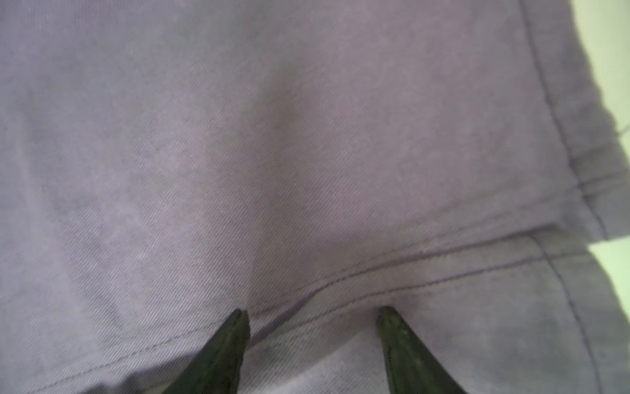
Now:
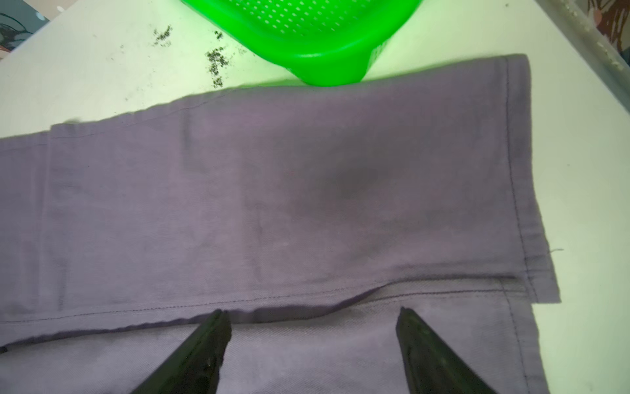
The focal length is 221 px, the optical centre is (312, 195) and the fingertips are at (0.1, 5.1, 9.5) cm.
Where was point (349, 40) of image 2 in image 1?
out of view
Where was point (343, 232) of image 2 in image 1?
[228, 207]
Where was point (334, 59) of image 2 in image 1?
out of view
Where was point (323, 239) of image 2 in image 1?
[199, 230]
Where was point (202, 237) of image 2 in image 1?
[15, 281]
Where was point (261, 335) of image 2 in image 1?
out of view
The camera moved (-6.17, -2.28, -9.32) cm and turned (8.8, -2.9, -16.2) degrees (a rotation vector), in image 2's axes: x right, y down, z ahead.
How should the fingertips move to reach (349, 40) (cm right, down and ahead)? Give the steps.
Match in image 1: out of view, so can't triangulate
Estimated depth ≈ 11.5 cm
Right of the camera ≈ 1.9 cm
Down from the camera ≈ -7.5 cm
Offset = (right, down, depth) - fingertips = (1.9, -7.5, 11.5) - (0.1, 5.1, 9.5) = (1.8, -12.6, 2.0) cm
Would the fingertips close on that exact spot? no
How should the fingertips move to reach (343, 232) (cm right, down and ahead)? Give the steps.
Match in image 1: (228, 207)
Lens distortion: small
With the camera's turn undone = (228, 207) rotated by (-8.8, 2.9, 16.2) degrees = (235, 218)
Parallax in x = 235 - 343 = -108 px
Pixels from centre = 235 - 312 = -77 px
Depth = (focal length × move right - pixels from centre × move ahead) / parallax = (221 × (-6.17) - (-77) × (-9.32)) / (-108) = (-1363.57 - 717.64) / (-108) = -2081.21 / (-108) = 19.3 cm
Right of the camera ≈ 2.6 cm
Down from the camera ≈ 3.0 cm
Offset = (right, down, depth) - fingertips = (2.6, 3.0, 19.3) - (0.1, 5.1, 9.5) = (2.5, -2.1, 9.8) cm
Would the fingertips close on that exact spot? no
